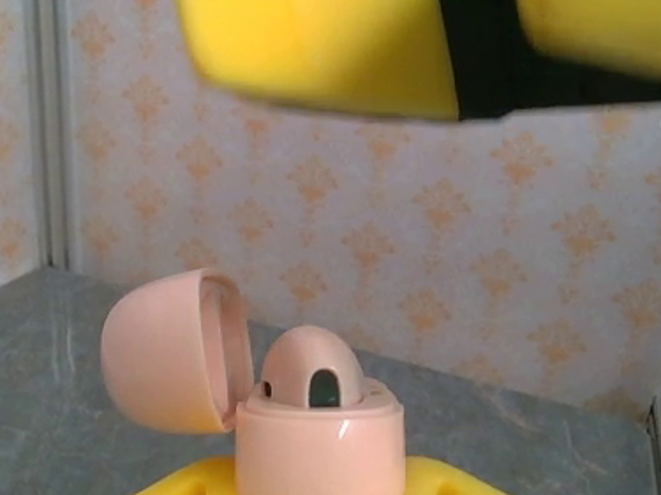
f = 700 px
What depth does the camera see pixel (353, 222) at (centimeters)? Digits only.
75.9
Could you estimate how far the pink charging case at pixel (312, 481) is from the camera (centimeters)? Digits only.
7.3
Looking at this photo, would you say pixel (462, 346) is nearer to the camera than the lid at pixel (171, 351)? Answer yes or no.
No.
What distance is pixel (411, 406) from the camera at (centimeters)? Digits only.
65.2
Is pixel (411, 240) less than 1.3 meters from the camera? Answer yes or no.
Yes.
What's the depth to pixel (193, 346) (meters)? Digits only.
0.077
